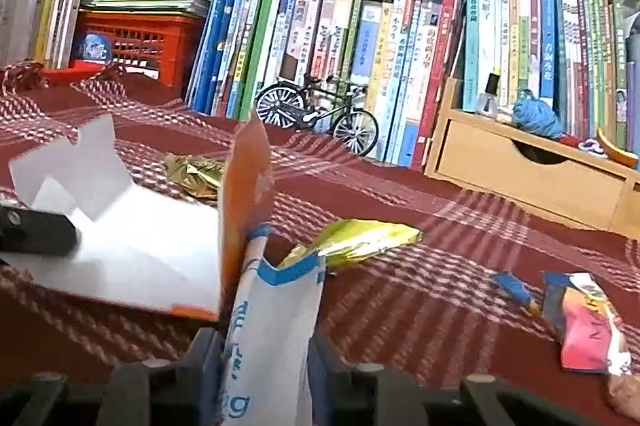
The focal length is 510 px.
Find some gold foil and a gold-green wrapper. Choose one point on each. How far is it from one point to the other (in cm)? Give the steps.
Gold foil: at (194, 172), depth ≈ 35.7 cm
Gold-green wrapper: at (361, 237), depth ≈ 27.5 cm
Difference across the image ≈ 11.1 cm
Depth difference = 35.7 − 27.5 = 8.2 cm
Straight-line distance = √(difference across the image² + depth difference²) = √(11.1² + 8.2²) = 13.8 cm
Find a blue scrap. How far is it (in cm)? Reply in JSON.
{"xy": [513, 287], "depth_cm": 26.9}
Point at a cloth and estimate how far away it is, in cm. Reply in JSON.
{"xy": [473, 230], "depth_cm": 40.9}
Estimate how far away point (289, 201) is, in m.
0.390
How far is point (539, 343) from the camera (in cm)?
24.4
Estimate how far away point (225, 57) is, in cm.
70.2
